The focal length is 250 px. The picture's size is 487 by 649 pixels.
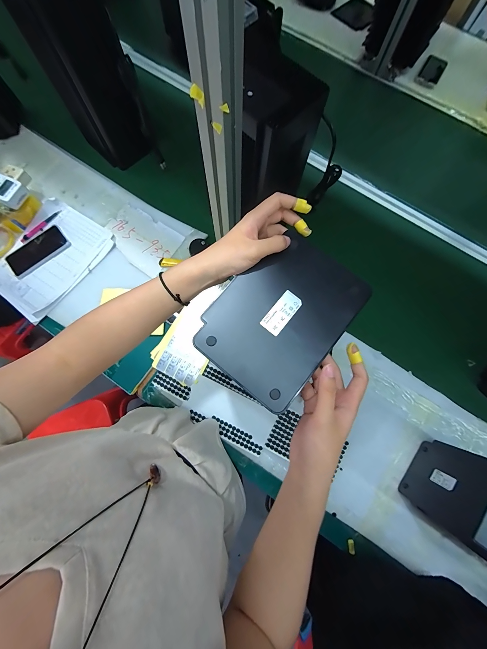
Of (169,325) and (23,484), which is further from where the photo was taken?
(169,325)

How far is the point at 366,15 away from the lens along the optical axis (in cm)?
88.7

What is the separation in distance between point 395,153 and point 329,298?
1105 millimetres

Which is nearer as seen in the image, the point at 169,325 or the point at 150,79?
the point at 169,325

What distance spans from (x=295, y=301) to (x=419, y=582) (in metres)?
0.57

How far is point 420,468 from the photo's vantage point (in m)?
0.55

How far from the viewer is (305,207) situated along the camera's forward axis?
0.998 feet

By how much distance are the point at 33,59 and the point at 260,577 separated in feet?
4.28

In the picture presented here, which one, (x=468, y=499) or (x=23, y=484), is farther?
(x=468, y=499)

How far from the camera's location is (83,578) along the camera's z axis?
0.551 feet

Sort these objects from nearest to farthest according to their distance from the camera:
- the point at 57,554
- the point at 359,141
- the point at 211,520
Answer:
the point at 57,554, the point at 211,520, the point at 359,141

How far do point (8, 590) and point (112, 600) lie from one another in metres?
0.06

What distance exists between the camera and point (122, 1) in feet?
3.40

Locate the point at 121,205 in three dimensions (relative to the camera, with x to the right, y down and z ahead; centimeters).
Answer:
(-35.0, -34.0, 71.3)

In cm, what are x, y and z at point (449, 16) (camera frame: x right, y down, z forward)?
(75.1, -112.6, 91.2)

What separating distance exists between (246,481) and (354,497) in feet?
0.82

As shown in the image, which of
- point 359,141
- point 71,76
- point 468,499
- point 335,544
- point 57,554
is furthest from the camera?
point 359,141

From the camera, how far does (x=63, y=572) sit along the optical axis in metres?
0.16

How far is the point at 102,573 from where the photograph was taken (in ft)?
0.58

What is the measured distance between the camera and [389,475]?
579 millimetres

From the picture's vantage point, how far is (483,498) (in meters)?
0.41

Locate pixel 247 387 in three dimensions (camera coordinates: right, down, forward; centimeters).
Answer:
(0.5, 7.1, 27.9)

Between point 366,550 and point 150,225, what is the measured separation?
94.6 centimetres
